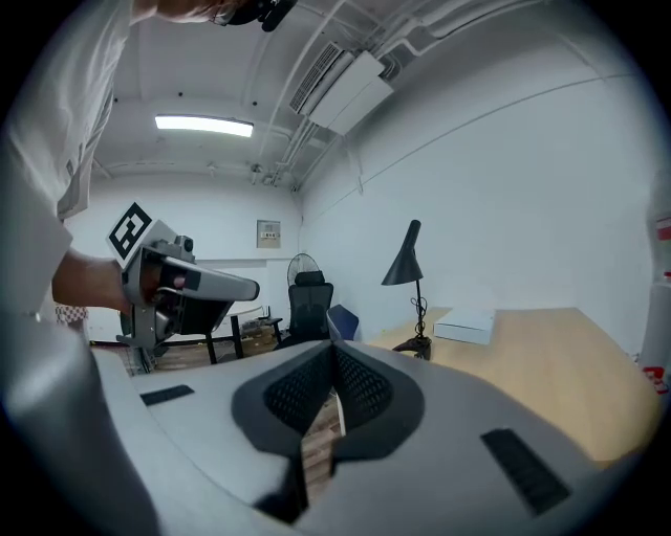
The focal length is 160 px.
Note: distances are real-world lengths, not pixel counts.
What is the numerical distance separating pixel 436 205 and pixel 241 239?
2.879m

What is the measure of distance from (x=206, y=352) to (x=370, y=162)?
11.516 feet

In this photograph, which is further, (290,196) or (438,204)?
(290,196)

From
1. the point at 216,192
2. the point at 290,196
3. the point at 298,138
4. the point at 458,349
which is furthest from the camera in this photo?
the point at 290,196

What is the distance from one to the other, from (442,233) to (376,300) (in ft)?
3.023

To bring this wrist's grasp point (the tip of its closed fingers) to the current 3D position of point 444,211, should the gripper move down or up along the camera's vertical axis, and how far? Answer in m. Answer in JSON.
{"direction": "up", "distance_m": 0.456}

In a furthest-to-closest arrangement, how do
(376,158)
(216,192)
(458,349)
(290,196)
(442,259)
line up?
(290,196) > (216,192) > (376,158) > (442,259) > (458,349)

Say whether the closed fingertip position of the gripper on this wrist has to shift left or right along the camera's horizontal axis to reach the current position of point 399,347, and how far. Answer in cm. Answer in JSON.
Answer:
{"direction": "right", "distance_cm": 24.9}

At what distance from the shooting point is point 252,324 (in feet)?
7.652

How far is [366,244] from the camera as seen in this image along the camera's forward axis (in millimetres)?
1746

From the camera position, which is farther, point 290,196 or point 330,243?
point 290,196

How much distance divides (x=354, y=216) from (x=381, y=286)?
2.974ft

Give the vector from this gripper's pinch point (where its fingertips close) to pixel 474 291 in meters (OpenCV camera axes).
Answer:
(0.947, 0.134, 0.776)

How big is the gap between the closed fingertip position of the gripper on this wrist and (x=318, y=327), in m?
1.588

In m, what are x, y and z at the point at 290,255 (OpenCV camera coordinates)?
(-0.920, -0.167, 3.046)

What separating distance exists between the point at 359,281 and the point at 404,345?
51.32 inches

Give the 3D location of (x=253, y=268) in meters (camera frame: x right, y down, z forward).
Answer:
(-1.519, 0.075, 2.653)

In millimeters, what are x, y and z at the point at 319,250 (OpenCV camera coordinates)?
(-307, -229, 2623)

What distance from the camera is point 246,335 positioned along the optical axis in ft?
7.131

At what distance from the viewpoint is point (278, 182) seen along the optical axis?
292.4 centimetres

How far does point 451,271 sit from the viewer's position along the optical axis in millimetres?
1025

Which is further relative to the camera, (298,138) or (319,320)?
(298,138)

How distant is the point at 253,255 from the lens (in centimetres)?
264.0

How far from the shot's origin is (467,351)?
1.413 feet

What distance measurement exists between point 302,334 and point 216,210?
2548 mm

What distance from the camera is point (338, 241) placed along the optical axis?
2189mm

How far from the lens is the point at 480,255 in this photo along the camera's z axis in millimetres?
850
